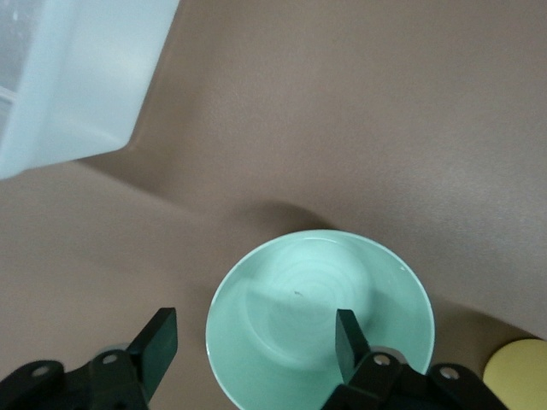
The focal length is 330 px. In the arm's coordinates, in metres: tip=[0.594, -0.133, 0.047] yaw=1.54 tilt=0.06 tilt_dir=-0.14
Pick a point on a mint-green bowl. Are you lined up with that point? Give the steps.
Mint-green bowl: pixel (272, 312)
Where the gripper would land: (260, 297)
Error right in the image ~ 0.007 m
Error up in the image ~ -0.010 m
Image right, in the arm's axes = (cos(yaw), sin(yaw)) = (cos(1.54), sin(1.54)) = (0.031, 1.000)
Image up, in the arm's axes = (-sin(yaw), cos(yaw)) = (-1.000, 0.031)
Move = error right * image right + error up * image up = 0.007 * (0.031, 1.000) + (-0.010) * (-1.000, 0.031) = (0.010, 0.007) m
New position = tip + move = (0.594, -0.133) + (0.010, 0.007) = (0.604, -0.126) m
Distance to move = sqrt(0.010**2 + 0.007**2) = 0.012 m
Lined up (within 0.02 m)? 0.012 < 0.02, so yes
